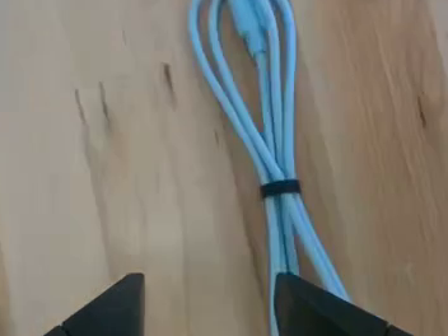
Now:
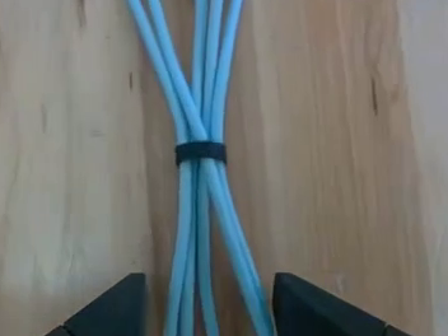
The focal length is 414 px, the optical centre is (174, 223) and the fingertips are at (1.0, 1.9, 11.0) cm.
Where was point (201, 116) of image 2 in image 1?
[276, 159]
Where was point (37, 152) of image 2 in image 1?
[156, 204]
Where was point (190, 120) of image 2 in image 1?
[268, 165]
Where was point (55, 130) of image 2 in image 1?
[166, 185]
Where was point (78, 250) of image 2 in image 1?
[196, 265]
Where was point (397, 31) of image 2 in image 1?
[437, 52]
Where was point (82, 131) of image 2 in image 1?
[186, 183]
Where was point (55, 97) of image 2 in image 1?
[162, 161]
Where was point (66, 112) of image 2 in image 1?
[173, 171]
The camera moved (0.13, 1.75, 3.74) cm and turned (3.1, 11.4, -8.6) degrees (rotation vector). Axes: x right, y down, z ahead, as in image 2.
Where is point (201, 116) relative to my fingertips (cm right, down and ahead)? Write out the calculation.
In image 1: (276, 159)
Lens distortion: small
Corrected for the turn = (276, 159) rotated by (-3.1, -11.4, 8.6) degrees = (198, 193)
Disparity in y = 193 - 116 = 77 px
Pixels from centre = 193 - 223 = -30 px
Depth = (focal length * move down - pixels from centre * move ahead) / disparity = (414 * 1.75 - (-30) * 3.74) / 77 = (724.5 - (-112.2)) / 77 = 836.7 / 77 = 10.9 cm
Right of the camera = (x - centre x) * depth / focal length = (201 - 174) * 10.9 / 414 = 0.7 cm
Down from the camera = (y - centre y) * depth / focal length = (116 - 223) * 10.9 / 414 = -2.8 cm
Offset = (right, down, depth) - fingertips = (0.7, -2.8, 10.9) - (1.0, 1.9, 11.0) = (-0.3, -4.7, -0.1) cm
Is that point where the fingertips would close? no
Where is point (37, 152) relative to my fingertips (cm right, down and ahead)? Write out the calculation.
In image 1: (156, 204)
Lens distortion: small
Corrected for the turn = (156, 204) rotated by (-3.1, -11.4, 8.6) degrees = (73, 217)
Disparity in y = 217 - 152 = 65 px
Pixels from centre = 217 - 223 = -6 px
Depth = (focal length * move down - pixels from centre * move ahead) / disparity = (414 * 1.75 - (-6) * 3.74) / 65 = (724.5 - (-22.44)) / 65 = 746.94 / 65 = 11.5 cm
Right of the camera = (x - centre x) * depth / focal length = (37 - 174) * 11.5 / 414 = -3.8 cm
Down from the camera = (y - centre y) * depth / focal length = (152 - 223) * 11.5 / 414 = -2.0 cm
Offset = (right, down, depth) - fingertips = (-3.8, -2.0, 11.5) - (1.0, 1.9, 11.0) = (-4.8, -3.9, 0.5) cm
Is that point where the fingertips would close? no
